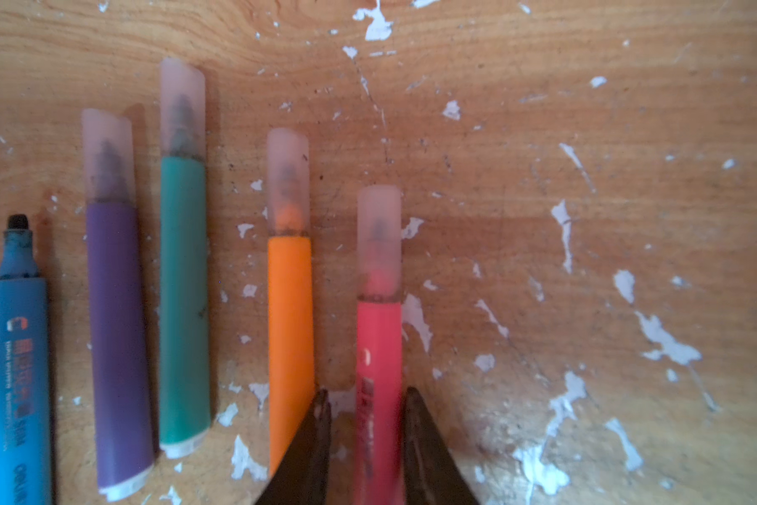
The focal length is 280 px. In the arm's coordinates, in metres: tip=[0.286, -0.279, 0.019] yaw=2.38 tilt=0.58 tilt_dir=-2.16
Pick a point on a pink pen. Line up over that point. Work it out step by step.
Pink pen: at (377, 485)
Spot straight below the gripper: (357, 407)
Offset right in the picture ≈ 0.007 m
Offset up in the picture ≈ -0.019 m
Picture right, in the arm's axes = (cos(yaw), sin(yaw)) = (cos(2.38), sin(2.38)) = (-0.724, 0.690)
Picture up, in the arm's axes = (-sin(yaw), cos(yaw)) = (-0.690, -0.724)
Move = offset right × picture right + offset up × picture up = 0.007 × (-0.724, 0.690) + (-0.019) × (-0.690, -0.724) = (0.008, 0.019) m
Goal = tip + move = (0.286, -0.279) + (0.008, 0.019) = (0.294, -0.260) m
Length of the move = √(0.008² + 0.019²) = 0.021 m
Lined up before moving (within 0.02 m)? 0.021 ≥ 0.02, so no
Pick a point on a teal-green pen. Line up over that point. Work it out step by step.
Teal-green pen: at (183, 211)
Spot straight below the gripper: (357, 407)
Offset right in the picture ≈ -0.064 m
Offset up in the picture ≈ 0.063 m
Picture right, in the arm's axes = (cos(yaw), sin(yaw)) = (cos(2.38), sin(2.38)) = (-0.724, 0.690)
Picture up, in the arm's axes = (-sin(yaw), cos(yaw)) = (-0.690, -0.724)
Move = offset right × picture right + offset up × picture up = -0.064 × (-0.724, 0.690) + 0.063 × (-0.690, -0.724) = (0.003, -0.090) m
Goal = tip + move = (0.286, -0.279) + (0.003, -0.090) = (0.289, -0.369) m
Length of the move = √(0.003² + (-0.090)²) = 0.090 m
Lined up before moving (within 0.02 m)? 0.090 ≥ 0.02, so no
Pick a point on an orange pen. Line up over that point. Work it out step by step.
Orange pen: at (290, 307)
Spot straight below the gripper: (357, 407)
Offset right in the picture ≈ -0.023 m
Offset up in the picture ≈ 0.031 m
Picture right, in the arm's axes = (cos(yaw), sin(yaw)) = (cos(2.38), sin(2.38)) = (-0.724, 0.690)
Picture up, in the arm's axes = (-sin(yaw), cos(yaw)) = (-0.690, -0.724)
Move = offset right × picture right + offset up × picture up = -0.023 × (-0.724, 0.690) + 0.031 × (-0.690, -0.724) = (-0.005, -0.038) m
Goal = tip + move = (0.286, -0.279) + (-0.005, -0.038) = (0.281, -0.317) m
Length of the move = √((-0.005)² + (-0.038)²) = 0.038 m
Lined up before moving (within 0.02 m)? 0.038 ≥ 0.02, so no
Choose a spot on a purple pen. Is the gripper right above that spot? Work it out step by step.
Purple pen: at (124, 449)
Spot straight below the gripper: (357, 407)
Offset right in the picture ≈ -0.082 m
Offset up in the picture ≈ -0.016 m
Picture right, in the arm's axes = (cos(yaw), sin(yaw)) = (cos(2.38), sin(2.38)) = (-0.724, 0.690)
Picture up, in the arm's axes = (-sin(yaw), cos(yaw)) = (-0.690, -0.724)
Move = offset right × picture right + offset up × picture up = -0.082 × (-0.724, 0.690) + (-0.016) × (-0.690, -0.724) = (0.070, -0.045) m
Goal = tip + move = (0.286, -0.279) + (0.070, -0.045) = (0.356, -0.324) m
Length of the move = √(0.070² + (-0.045)²) = 0.083 m
Lined up (within 0.02 m)? 0.083 ≥ 0.02, so no
